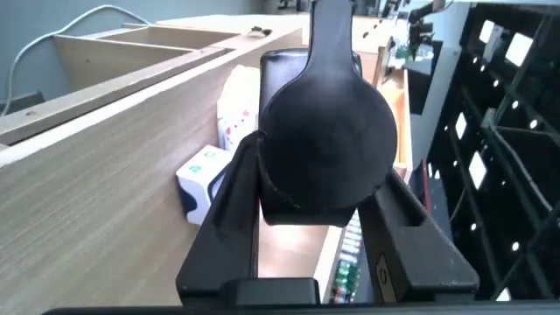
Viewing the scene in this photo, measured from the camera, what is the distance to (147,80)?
18.51 inches

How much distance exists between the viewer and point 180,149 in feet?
1.49

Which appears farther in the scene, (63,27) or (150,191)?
(63,27)

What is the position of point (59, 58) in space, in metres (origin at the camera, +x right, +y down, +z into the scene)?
(-0.696, -0.315, 0.898)

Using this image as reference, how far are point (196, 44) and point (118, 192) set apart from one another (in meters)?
0.80

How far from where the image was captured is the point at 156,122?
38.8cm

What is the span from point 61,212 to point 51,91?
2.773 feet

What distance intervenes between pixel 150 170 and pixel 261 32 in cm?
54.6

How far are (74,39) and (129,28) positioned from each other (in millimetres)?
284

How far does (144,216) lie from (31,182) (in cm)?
16.9

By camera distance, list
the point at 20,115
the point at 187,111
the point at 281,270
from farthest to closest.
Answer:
the point at 281,270, the point at 187,111, the point at 20,115

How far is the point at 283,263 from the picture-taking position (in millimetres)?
702

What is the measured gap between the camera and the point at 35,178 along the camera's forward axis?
0.26 metres

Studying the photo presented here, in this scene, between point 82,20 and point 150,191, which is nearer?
point 150,191

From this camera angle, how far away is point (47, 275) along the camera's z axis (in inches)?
11.35

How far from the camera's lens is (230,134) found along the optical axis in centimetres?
51.3

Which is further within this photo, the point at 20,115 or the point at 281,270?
the point at 281,270

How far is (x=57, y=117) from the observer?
1.123 ft

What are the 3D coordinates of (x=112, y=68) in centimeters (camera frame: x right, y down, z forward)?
(-49.5, -26.4, 84.5)

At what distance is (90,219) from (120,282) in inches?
4.73

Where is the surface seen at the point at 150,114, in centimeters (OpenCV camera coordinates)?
(-16.8, -5.6, 37.1)

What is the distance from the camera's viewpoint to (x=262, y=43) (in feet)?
2.23

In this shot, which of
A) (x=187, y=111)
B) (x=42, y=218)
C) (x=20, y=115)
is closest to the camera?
(x=42, y=218)
